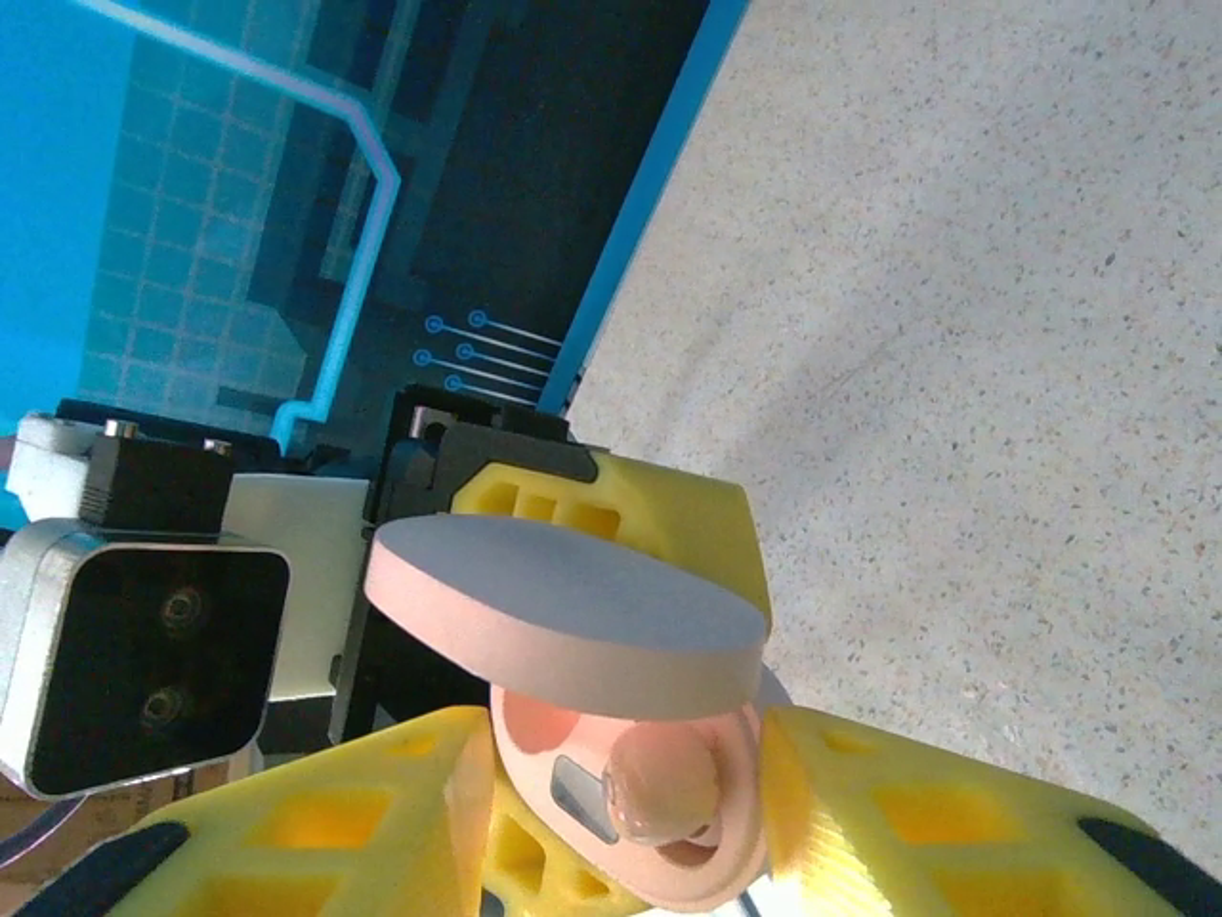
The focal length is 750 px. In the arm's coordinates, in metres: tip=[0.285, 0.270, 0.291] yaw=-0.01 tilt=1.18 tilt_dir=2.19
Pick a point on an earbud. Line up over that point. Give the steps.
Earbud: at (659, 774)
Going straight down, the gripper lands at: (624, 743)
Gap right in the image ≈ 0.009 m
Gap up in the image ≈ -0.004 m
Image right, in the arm's axes = (cos(yaw), sin(yaw)) = (cos(-0.01), sin(-0.01)) = (1.000, -0.010)
Image up, in the arm's axes = (-sin(yaw), cos(yaw)) = (0.010, 1.000)
Move = gap right × image right + gap up × image up = 0.009 × (1.000, -0.010) + (-0.004) × (0.010, 1.000) = (0.009, -0.004) m
New position = tip + move = (0.285, 0.270) + (0.009, -0.004) = (0.294, 0.266) m
Length of the move = √(0.009² + (-0.004)²) = 0.010 m
Lined up already (within 0.02 m)? 0.010 < 0.02, so yes
